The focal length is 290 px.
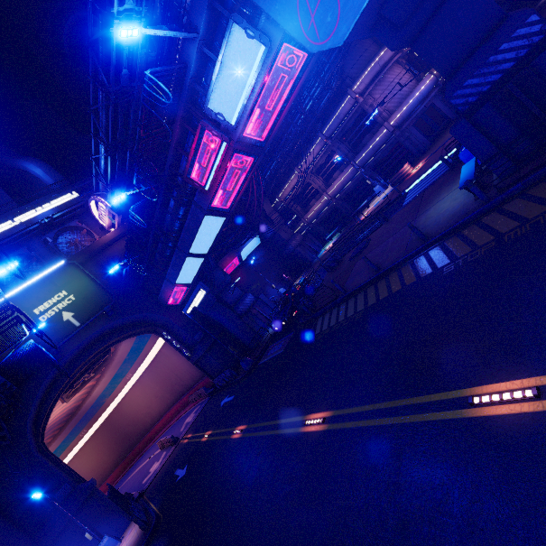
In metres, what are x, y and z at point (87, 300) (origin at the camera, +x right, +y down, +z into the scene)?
(-16.20, 2.43, 25.06)

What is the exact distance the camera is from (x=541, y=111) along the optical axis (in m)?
9.29

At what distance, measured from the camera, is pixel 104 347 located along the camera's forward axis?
28.6 m

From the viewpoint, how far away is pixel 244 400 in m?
19.3

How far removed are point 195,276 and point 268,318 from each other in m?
9.32

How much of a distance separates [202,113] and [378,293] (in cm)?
1164

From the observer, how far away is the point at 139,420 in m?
43.9

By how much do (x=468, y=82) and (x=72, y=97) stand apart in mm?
55122

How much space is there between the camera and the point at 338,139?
31098mm

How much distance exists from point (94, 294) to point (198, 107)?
2002 centimetres

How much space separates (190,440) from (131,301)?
527 inches

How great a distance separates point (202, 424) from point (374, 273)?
63.0 feet

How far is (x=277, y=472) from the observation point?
9.86 m

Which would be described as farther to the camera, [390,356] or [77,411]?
[77,411]

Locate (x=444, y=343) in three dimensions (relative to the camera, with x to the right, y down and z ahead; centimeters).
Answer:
(451, 185, 769)

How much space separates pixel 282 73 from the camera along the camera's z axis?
11.0m

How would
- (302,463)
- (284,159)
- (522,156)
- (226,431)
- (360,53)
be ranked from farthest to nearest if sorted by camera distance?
(284,159) > (360,53) > (226,431) > (522,156) > (302,463)

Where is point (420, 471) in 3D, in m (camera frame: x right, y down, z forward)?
(2.88, 3.88, 5.74)

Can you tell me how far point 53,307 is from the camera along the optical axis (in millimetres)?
23663

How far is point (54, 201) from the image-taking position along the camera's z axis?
95.5 feet

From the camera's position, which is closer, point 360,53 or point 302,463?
point 302,463

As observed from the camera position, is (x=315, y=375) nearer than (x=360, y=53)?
Yes

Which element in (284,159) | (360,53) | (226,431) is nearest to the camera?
(226,431)
